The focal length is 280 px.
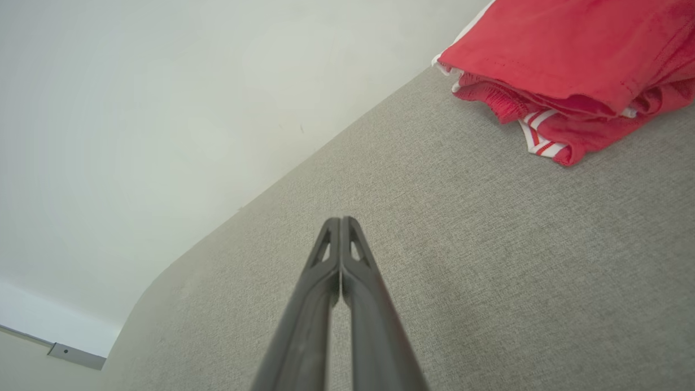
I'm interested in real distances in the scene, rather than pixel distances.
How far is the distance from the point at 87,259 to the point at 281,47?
0.863 metres

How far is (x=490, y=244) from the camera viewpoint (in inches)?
6.88

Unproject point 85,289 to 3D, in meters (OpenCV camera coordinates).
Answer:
(-0.882, 0.313, 0.874)

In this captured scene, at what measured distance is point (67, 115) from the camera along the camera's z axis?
59.0cm

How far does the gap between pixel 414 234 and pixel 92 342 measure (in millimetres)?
1485

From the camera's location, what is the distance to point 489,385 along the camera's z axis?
13.3cm

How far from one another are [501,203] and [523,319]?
0.078 m

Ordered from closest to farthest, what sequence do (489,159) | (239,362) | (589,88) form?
1. (589,88)
2. (489,159)
3. (239,362)

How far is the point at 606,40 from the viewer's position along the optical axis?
6.41 inches

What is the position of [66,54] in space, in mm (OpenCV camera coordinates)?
(-544, -275, 526)

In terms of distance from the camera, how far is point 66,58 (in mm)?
530

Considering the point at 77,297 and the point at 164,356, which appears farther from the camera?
the point at 77,297

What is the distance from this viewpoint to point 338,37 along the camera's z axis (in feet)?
1.825

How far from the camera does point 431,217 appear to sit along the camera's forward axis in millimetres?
215

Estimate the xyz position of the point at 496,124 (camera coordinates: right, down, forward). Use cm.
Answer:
(12.8, -6.1, 23.7)

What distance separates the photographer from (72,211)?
2.356 ft

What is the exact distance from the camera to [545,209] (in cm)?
16.8

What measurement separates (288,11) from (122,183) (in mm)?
577

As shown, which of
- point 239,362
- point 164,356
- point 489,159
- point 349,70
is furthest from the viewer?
point 349,70

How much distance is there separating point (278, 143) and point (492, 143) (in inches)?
20.84

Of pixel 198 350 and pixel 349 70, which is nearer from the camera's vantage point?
pixel 198 350

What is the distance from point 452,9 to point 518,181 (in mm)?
501

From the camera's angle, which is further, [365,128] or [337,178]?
[365,128]
